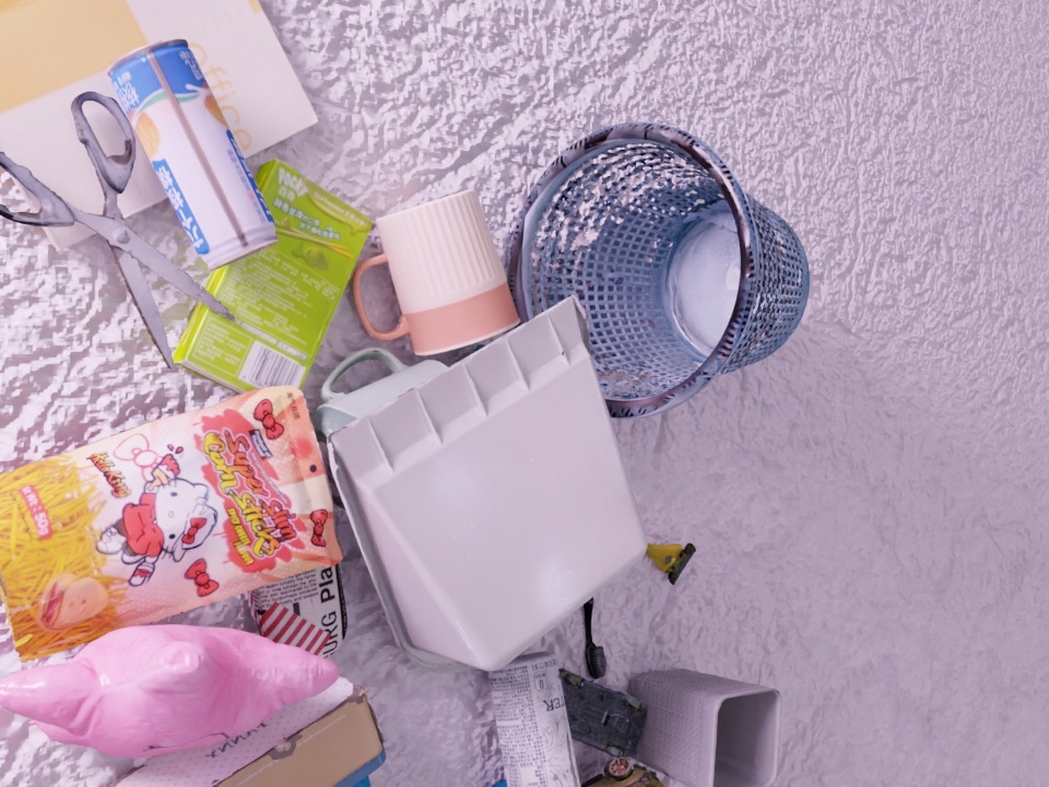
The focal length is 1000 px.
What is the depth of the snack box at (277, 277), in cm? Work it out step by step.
Endpoints: (322, 187), (228, 388)
True size ≈ 15.4 cm
Apparent size = √((322 - 228)² + (388 - 187)²) = 222 px
Depth = focal length · true size / apparent size = 1000 · 15.4 / 222 = 69.4 cm
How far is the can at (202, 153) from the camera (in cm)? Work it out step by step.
Endpoints: (141, 48), (244, 256)
True size ≈ 14.6 cm
Apparent size = √((244 - 141)² + (256 - 48)²) = 232 px
Depth = focal length · true size / apparent size = 1000 · 14.6 / 232 = 62.9 cm
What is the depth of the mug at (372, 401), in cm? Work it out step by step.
Endpoints: (320, 440), (443, 363)
True size ≈ 10.5 cm
Apparent size = √((443 - 320)² + (440 - 363)²) = 145 px
Depth = focal length · true size / apparent size = 1000 · 10.5 / 145 = 72.4 cm
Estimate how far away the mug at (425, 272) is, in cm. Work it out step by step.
Endpoints: (354, 304), (499, 257)
True size ≈ 11.4 cm
Apparent size = √((499 - 354)² + (304 - 257)²) = 152 px
Depth = focal length · true size / apparent size = 1000 · 11.4 / 152 = 75.0 cm
